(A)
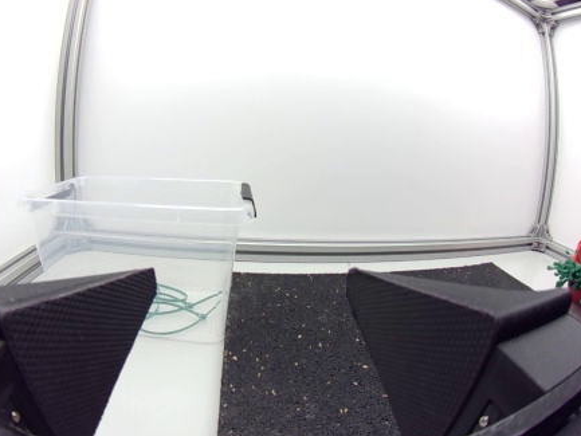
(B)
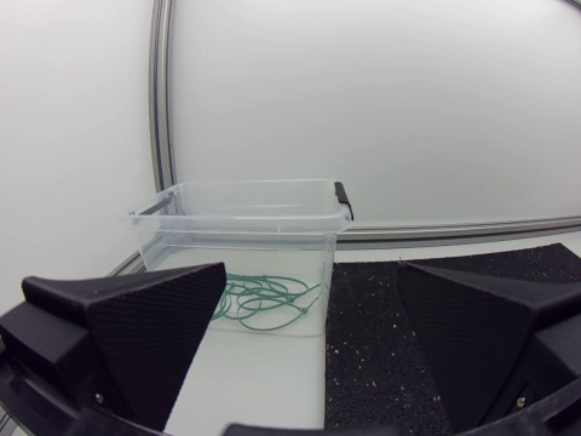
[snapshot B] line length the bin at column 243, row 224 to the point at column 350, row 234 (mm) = 354
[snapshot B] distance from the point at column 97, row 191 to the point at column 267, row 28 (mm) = 476
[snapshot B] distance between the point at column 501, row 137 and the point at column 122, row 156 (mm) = 851
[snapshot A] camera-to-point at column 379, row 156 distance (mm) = 645
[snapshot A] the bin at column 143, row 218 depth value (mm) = 267
